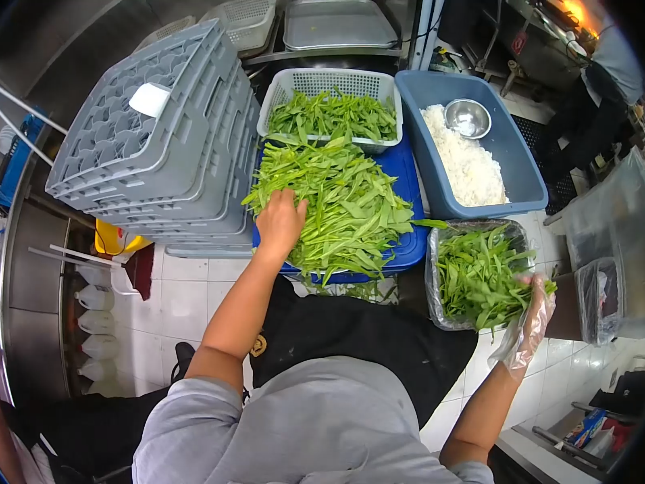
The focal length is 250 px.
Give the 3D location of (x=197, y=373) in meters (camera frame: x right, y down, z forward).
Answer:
(-0.172, 0.185, 0.279)

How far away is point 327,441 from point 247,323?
214 mm

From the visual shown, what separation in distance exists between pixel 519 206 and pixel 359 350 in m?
0.525

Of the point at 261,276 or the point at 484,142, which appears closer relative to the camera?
the point at 261,276

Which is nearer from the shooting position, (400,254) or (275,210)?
(275,210)

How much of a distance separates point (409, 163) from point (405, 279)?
0.503 m

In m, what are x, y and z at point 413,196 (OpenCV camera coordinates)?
(0.253, -0.125, 0.647)

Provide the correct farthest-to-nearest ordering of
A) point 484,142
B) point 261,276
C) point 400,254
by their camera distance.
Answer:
point 484,142 > point 400,254 > point 261,276

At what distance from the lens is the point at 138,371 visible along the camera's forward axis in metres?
0.968

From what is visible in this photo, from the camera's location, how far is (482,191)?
23.98 inches

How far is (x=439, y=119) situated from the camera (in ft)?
2.326

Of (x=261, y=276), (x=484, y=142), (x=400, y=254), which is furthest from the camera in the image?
(x=484, y=142)

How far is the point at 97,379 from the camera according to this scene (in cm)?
75.5

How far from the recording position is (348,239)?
0.475 meters

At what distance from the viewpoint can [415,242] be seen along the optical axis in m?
0.609

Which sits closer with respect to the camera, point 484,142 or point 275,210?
point 275,210

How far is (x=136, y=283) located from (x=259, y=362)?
3.271 ft

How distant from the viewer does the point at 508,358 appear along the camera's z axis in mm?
264

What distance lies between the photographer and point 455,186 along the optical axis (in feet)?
2.061

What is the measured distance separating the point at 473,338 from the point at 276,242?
0.569m

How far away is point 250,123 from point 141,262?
38.03 inches

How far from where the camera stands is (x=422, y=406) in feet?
1.296

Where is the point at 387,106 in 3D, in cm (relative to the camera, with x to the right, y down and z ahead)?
(19.7, -39.7, 63.6)
